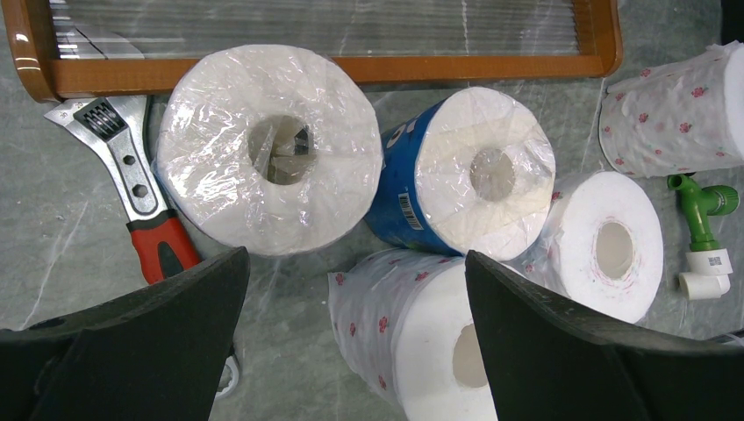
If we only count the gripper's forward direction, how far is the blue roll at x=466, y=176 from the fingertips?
8.2 cm.

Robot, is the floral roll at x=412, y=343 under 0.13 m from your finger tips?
Yes.

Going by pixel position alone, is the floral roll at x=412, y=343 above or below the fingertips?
Below.

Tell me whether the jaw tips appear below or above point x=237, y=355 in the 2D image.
Above.

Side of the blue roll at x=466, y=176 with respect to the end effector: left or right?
Right.

